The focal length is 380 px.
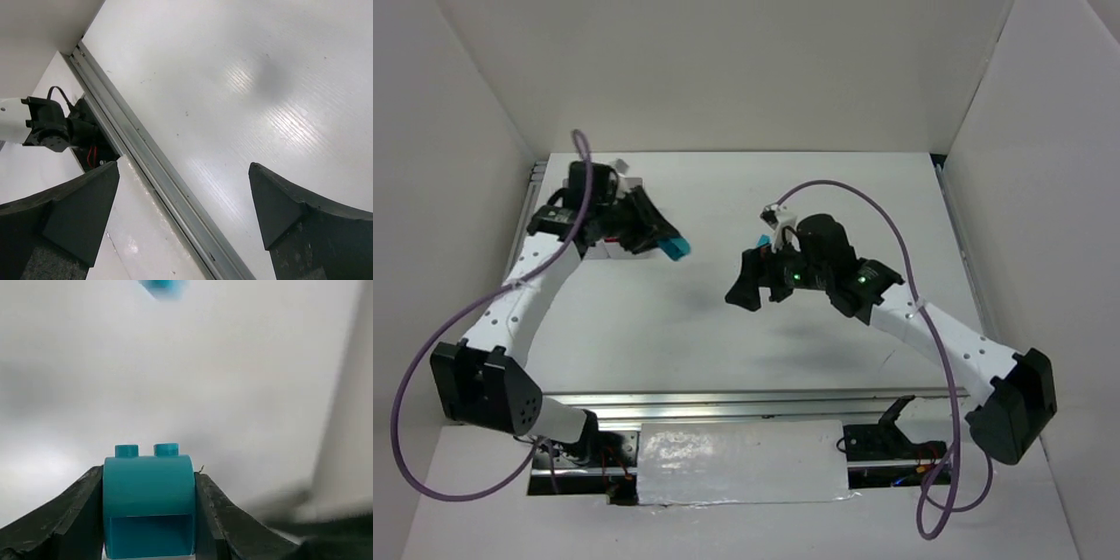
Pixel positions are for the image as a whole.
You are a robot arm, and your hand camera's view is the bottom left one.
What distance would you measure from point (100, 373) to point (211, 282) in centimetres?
18.0

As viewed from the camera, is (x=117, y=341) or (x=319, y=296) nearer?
(x=117, y=341)

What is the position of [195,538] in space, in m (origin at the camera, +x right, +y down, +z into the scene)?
(0.003, 0.041, 0.128)

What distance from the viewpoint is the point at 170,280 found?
0.410 meters

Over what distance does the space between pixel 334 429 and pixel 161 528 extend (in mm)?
750

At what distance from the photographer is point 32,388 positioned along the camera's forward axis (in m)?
0.334

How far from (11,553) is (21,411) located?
0.973ft

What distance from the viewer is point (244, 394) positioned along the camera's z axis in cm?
56.0

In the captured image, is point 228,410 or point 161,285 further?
point 228,410

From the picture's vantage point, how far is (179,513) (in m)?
0.128

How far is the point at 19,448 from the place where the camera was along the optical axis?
340mm

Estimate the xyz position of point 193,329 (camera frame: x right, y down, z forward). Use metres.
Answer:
(0.007, -0.107, 0.454)

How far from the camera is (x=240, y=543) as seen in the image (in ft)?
0.251

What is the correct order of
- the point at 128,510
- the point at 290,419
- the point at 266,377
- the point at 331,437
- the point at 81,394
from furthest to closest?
1. the point at 331,437
2. the point at 290,419
3. the point at 266,377
4. the point at 81,394
5. the point at 128,510

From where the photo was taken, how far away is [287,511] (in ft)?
2.524

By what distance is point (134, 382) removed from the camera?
0.413m

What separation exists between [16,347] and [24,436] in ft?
0.267
